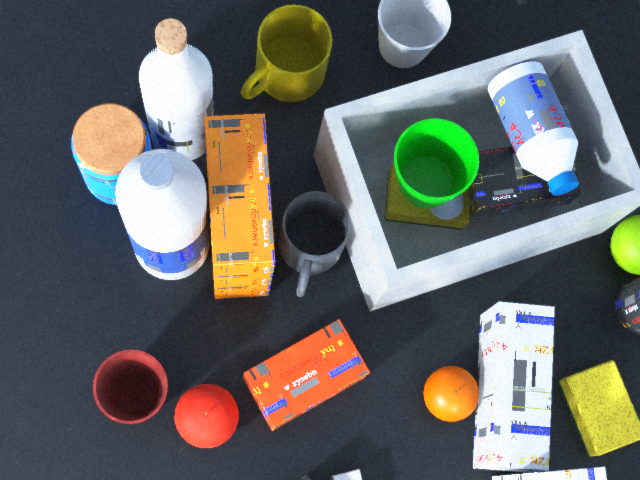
How far is the sponge at x=601, y=408 from me, looking through this camera? Answer in centimeters.
133
How far is the cup at x=411, y=29 from me, looking through this camera? Answer in centimeters.
145
How far is the mug at x=313, y=234 from me, looking through this camera? Answer in centimeters.
138
How far is the spot at x=186, y=391 from me, looking through this camera? Answer in centimeters.
129
How far is the box at x=514, y=388 from me, looking through this camera? Answer in centimeters.
126
How far is the spot at x=124, y=259 from me, looking through this camera? Answer in centimeters.
136
distance from camera to the spot at x=401, y=276? Answer in centimeters.
121
Need depth of the spot at x=559, y=420 from the camera. Answer in centimeters.
136
